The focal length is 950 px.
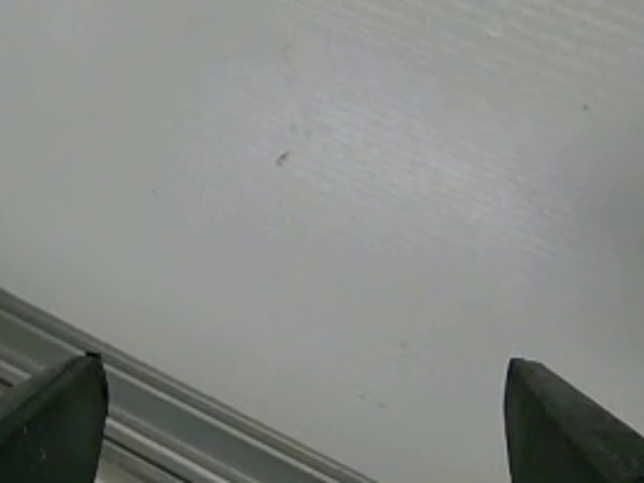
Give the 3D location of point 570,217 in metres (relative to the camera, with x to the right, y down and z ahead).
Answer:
(0.071, -0.007, 0.267)

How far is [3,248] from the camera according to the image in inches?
15.41

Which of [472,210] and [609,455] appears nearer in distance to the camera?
[609,455]

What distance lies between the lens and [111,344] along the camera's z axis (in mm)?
383

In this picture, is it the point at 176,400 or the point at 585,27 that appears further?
the point at 176,400

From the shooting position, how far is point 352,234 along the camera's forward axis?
1.003ft

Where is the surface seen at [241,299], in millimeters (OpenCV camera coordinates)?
(-29, 21, 340)

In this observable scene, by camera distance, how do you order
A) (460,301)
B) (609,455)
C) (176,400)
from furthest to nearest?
1. (176,400)
2. (460,301)
3. (609,455)

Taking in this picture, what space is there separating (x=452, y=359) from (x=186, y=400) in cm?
12.4

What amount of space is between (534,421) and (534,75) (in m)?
0.153

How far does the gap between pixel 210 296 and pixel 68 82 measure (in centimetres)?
9.2

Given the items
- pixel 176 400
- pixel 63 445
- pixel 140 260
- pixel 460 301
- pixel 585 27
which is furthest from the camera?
pixel 176 400

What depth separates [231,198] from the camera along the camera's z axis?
324mm

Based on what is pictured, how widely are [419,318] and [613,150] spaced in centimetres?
8.5

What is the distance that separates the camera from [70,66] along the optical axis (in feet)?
1.102

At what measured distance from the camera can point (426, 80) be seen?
0.273 m

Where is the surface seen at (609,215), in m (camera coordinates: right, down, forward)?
(0.080, -0.007, 0.262)

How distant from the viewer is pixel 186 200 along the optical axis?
1.096 ft

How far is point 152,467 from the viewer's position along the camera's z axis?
41.1cm

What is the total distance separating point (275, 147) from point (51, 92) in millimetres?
94

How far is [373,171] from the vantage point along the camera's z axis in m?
0.293

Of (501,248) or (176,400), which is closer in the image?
(501,248)

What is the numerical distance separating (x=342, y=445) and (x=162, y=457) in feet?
0.326
